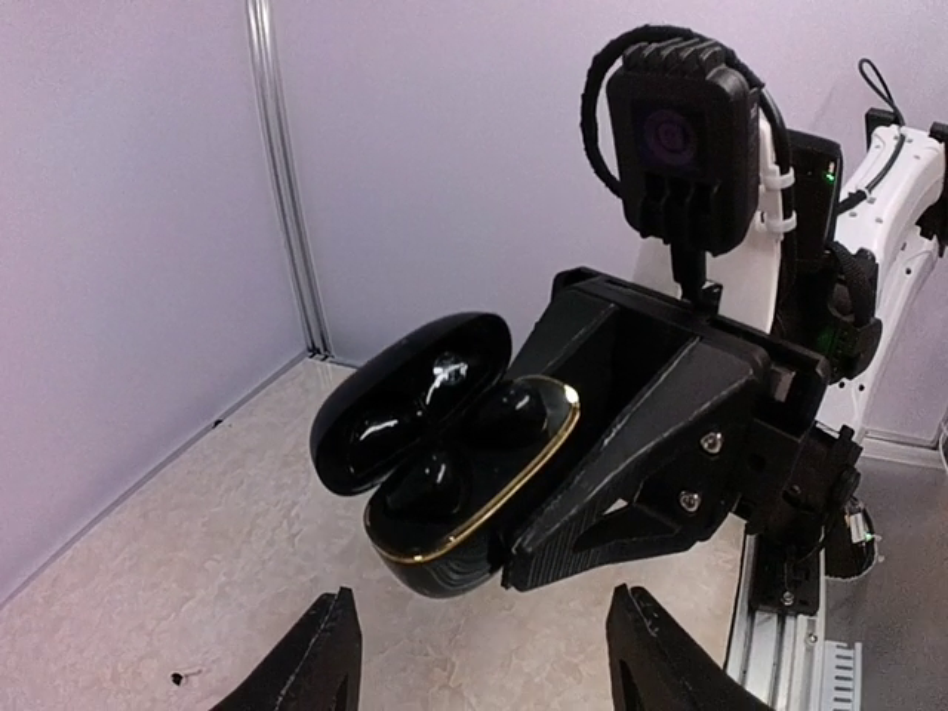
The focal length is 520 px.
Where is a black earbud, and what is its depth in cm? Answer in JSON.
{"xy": [430, 492], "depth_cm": 9.4}
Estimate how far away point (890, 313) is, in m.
0.331
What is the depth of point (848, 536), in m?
0.433
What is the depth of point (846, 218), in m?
0.259
